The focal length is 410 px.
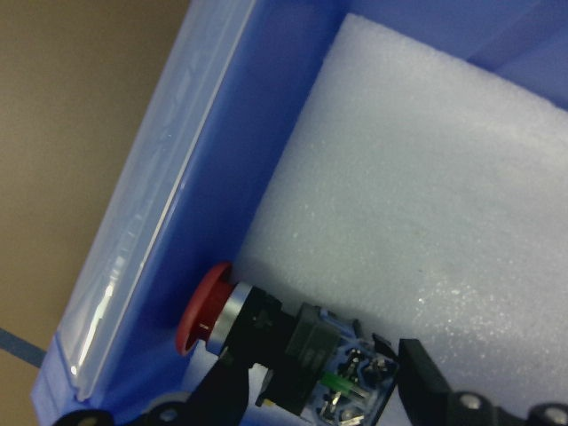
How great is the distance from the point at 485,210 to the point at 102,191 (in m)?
0.173

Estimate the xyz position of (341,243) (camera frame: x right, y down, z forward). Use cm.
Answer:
(2.3, 1.2, 17.2)

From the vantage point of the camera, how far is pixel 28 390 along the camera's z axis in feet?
0.674

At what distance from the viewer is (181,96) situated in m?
0.135

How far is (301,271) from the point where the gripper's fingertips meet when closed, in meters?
0.037

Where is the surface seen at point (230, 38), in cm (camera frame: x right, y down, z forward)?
(-1.8, -5.6, 13.0)

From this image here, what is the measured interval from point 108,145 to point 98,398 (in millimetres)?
114

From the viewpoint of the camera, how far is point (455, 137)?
0.551ft

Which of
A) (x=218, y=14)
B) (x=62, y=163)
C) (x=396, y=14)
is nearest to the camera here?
(x=218, y=14)

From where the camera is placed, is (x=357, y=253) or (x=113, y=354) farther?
(x=357, y=253)

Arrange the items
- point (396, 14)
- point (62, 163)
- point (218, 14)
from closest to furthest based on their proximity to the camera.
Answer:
point (218, 14) < point (396, 14) < point (62, 163)

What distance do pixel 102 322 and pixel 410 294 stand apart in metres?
0.119

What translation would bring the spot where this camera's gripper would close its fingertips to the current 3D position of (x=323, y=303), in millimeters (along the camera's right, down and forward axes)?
(3, -20, 14)

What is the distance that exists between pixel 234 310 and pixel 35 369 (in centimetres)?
13.1

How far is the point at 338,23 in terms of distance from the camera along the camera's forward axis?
167 mm

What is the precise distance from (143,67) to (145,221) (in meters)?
0.096

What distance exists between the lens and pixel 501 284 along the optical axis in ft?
0.559

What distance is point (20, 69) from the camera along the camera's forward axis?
0.648ft

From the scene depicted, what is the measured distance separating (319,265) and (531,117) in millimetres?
105

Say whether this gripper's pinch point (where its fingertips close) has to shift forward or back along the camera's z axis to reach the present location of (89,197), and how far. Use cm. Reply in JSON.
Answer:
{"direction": "forward", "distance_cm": 3.9}

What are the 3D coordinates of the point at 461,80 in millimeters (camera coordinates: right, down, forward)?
(71, -54, 166)

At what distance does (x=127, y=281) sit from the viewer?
0.447ft

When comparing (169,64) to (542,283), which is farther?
(542,283)

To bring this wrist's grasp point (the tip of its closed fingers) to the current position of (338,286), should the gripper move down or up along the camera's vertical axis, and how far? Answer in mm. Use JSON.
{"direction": "up", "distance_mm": 27}

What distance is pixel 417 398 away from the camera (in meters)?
0.130

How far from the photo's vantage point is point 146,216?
13.5cm

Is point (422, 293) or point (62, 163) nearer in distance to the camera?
point (422, 293)
